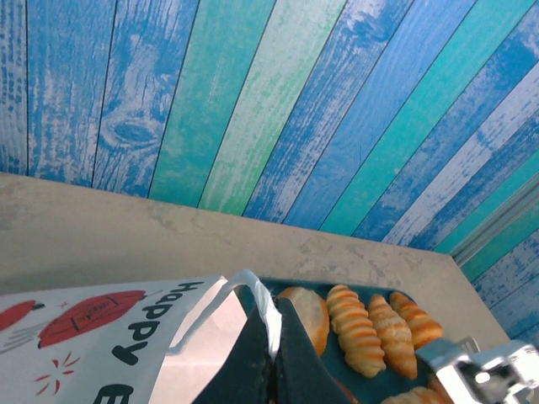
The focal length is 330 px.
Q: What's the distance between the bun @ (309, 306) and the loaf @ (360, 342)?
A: Roughly 0.101 m.
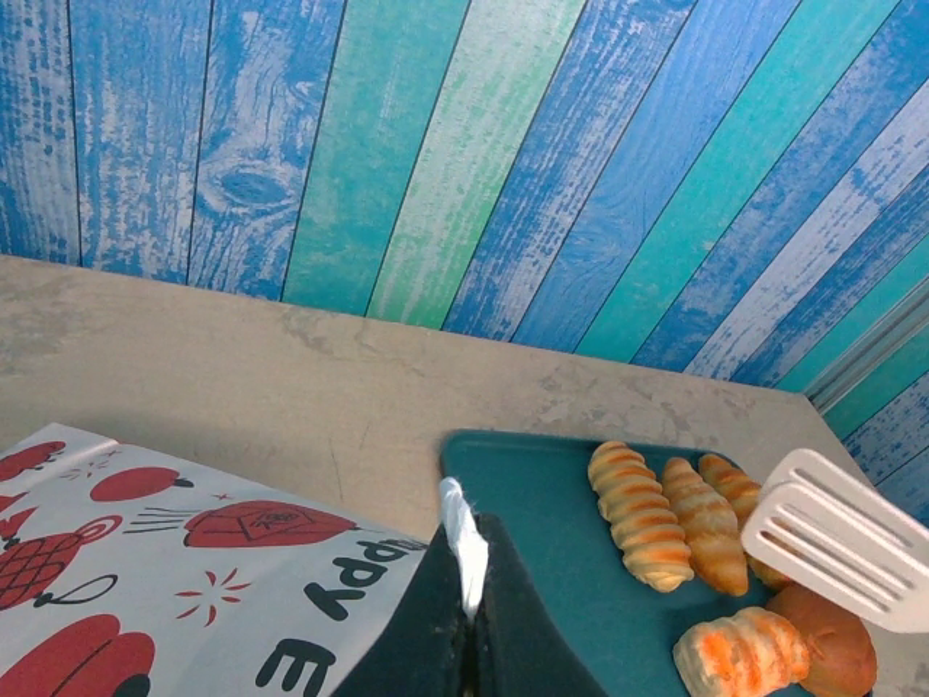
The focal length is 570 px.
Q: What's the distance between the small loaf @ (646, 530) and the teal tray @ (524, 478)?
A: Roughly 0.118 m.
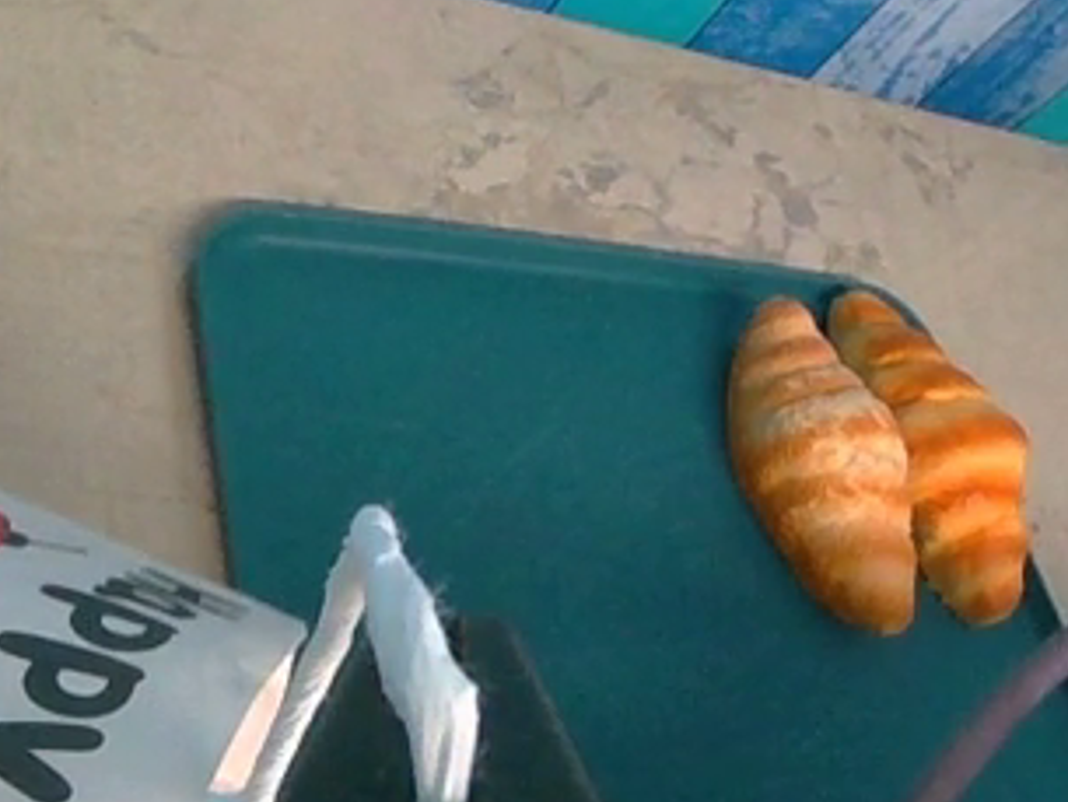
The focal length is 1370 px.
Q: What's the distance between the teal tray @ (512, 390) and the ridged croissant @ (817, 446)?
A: Roughly 0.120 m.
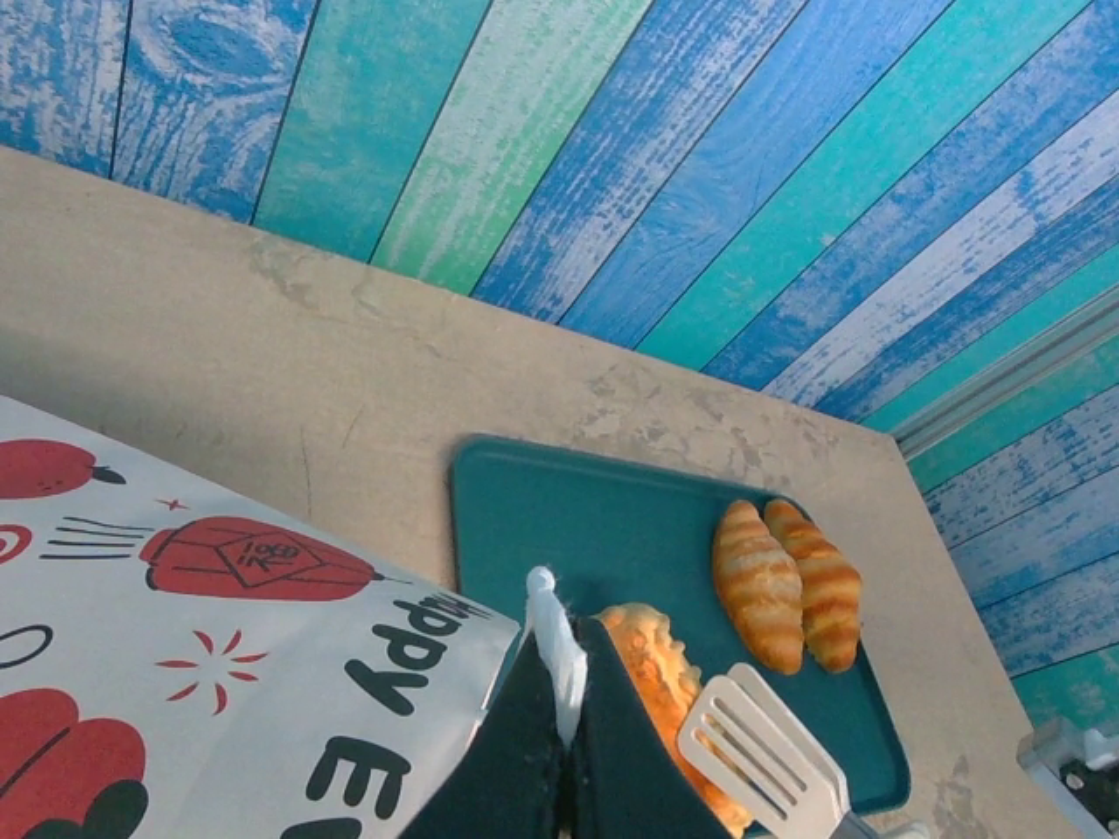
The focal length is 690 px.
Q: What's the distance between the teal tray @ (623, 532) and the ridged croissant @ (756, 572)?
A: Roughly 0.106 m.
